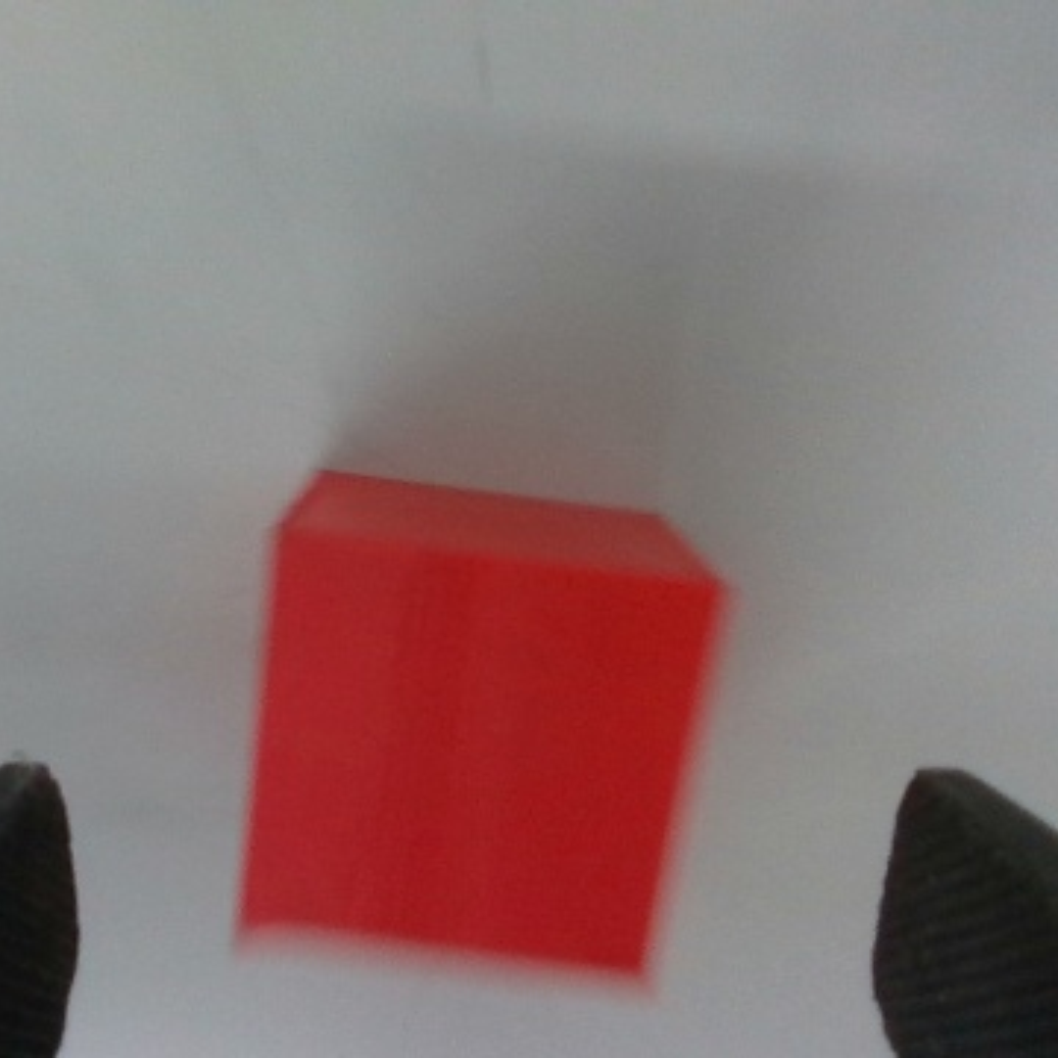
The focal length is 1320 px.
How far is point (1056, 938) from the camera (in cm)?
9.1
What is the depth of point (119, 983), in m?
0.192
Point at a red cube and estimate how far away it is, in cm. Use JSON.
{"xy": [495, 618], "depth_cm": 13.9}
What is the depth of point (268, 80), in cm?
16.2
